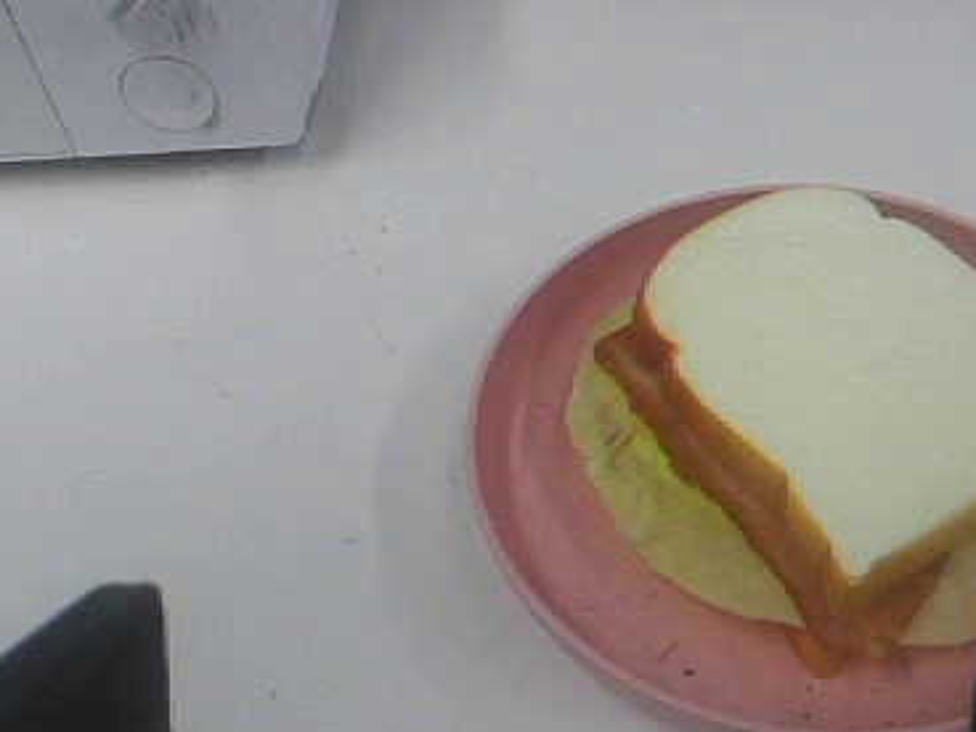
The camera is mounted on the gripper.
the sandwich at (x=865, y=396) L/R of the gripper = right
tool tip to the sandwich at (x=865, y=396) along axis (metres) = 0.246
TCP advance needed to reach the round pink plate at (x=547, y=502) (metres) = 0.280
